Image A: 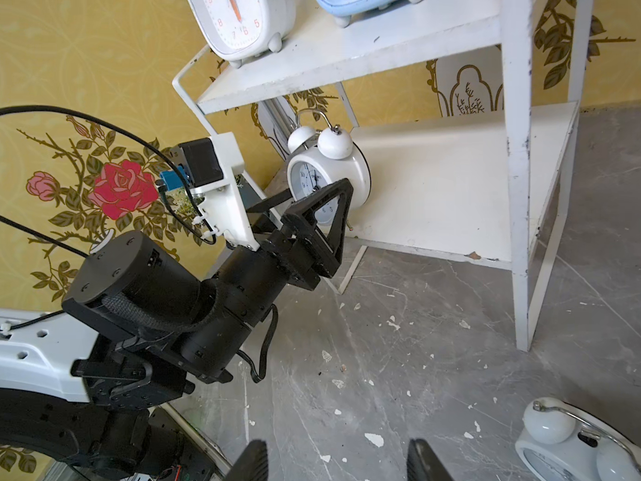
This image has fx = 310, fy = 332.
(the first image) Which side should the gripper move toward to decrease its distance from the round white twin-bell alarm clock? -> right
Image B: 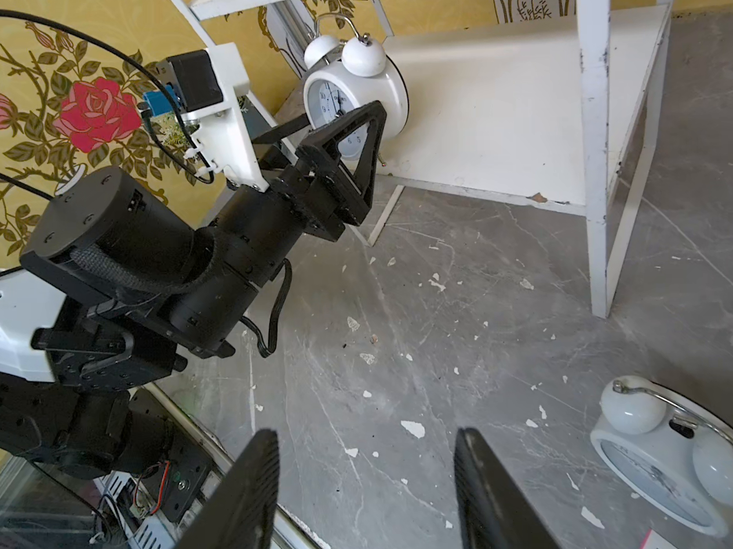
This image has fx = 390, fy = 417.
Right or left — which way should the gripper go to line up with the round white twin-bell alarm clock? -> right
